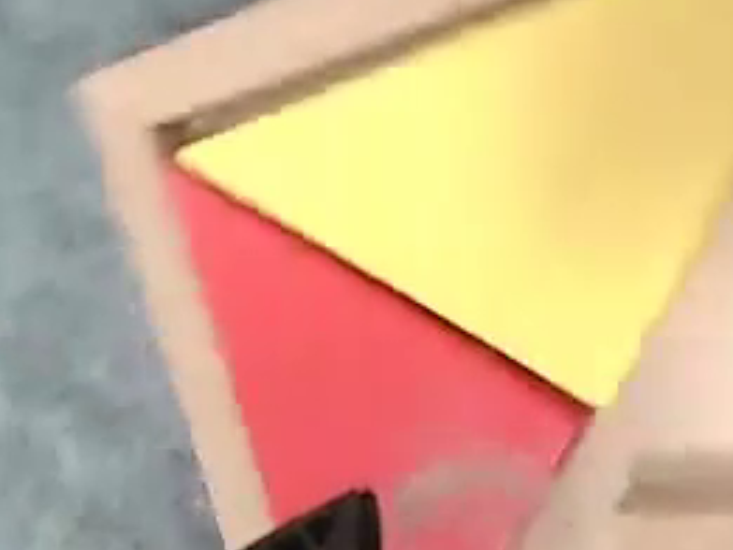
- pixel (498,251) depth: 6 in
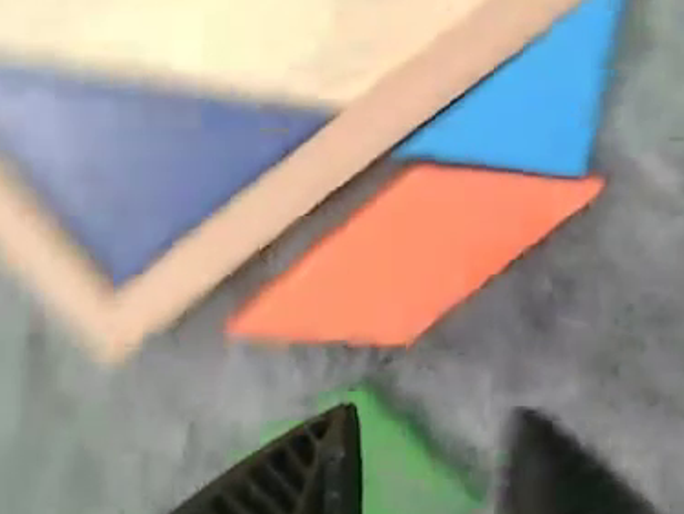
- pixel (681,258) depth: 6 in
